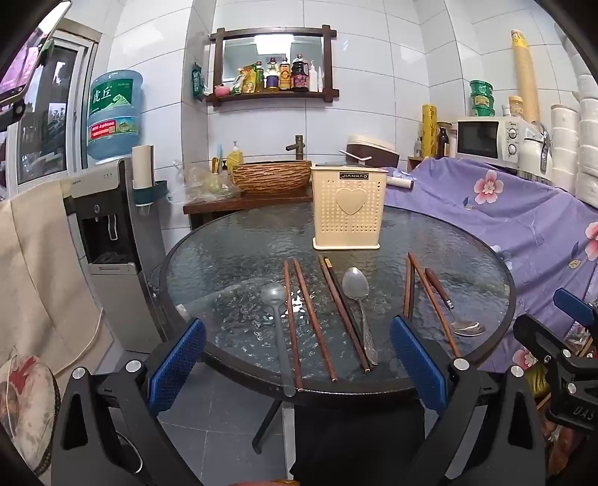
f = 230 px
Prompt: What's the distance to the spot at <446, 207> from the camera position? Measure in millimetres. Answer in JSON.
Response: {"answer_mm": 793}

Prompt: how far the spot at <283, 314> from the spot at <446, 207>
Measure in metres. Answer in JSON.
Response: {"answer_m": 0.855}

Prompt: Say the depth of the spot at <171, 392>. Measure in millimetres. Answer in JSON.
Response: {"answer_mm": 67}

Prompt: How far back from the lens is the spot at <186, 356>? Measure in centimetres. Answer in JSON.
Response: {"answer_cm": 8.4}

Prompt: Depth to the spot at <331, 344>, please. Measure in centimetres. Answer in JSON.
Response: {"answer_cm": 22.4}

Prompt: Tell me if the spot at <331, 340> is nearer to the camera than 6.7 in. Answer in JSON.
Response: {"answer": false}

